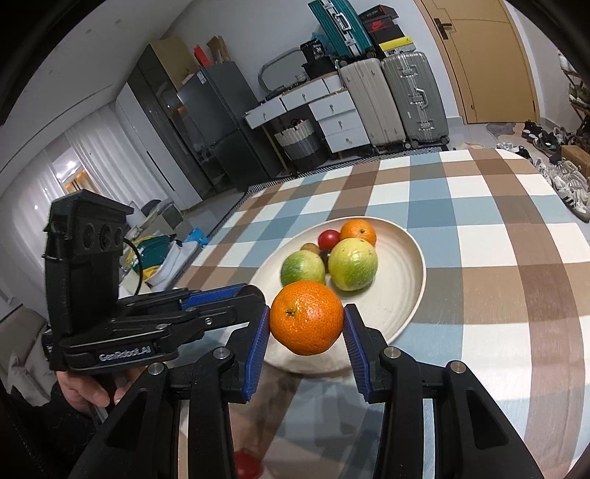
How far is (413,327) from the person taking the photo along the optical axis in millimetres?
172

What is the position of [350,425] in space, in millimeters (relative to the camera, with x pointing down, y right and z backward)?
(128, 34, -134)

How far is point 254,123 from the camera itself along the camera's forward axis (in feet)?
5.724

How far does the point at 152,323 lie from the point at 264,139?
2294 millimetres

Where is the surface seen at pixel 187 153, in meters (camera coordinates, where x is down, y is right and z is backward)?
(-1.296, -1.492, -2.376)

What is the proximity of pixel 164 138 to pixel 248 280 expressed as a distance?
10.137 ft

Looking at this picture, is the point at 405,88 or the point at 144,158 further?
the point at 144,158

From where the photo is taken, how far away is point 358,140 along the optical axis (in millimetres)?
1604

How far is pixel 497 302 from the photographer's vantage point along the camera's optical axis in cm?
14.2

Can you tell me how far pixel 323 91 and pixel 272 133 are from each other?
2.365 feet

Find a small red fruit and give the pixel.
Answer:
(246, 465)

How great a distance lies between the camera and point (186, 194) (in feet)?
9.789

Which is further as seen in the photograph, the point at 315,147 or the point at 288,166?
the point at 288,166

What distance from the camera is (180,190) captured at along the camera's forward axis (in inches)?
116.65

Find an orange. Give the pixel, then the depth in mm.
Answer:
[307, 323], 104 mm

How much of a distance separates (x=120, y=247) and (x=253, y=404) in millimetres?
186

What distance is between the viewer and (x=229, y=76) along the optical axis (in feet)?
5.409

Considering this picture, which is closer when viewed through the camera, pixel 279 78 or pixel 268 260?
pixel 268 260

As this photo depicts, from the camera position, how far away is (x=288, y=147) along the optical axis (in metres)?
1.838
